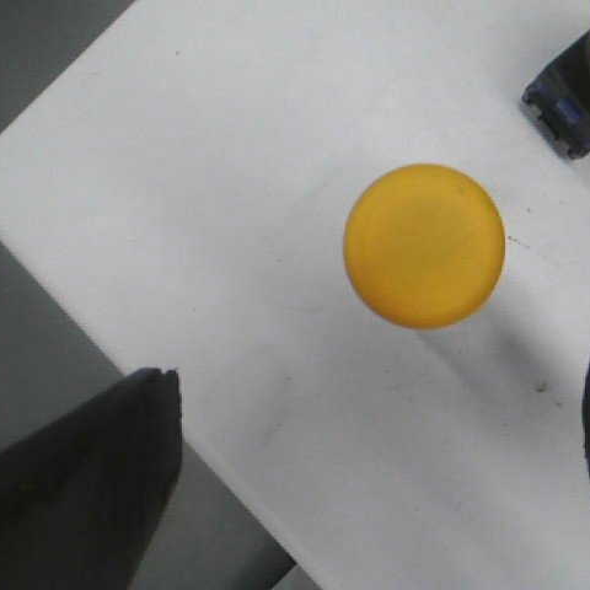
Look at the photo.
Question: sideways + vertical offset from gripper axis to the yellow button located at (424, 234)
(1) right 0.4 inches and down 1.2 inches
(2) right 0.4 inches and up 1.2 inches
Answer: 2

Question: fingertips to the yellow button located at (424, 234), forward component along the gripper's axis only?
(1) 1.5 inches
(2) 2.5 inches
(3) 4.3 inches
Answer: 1

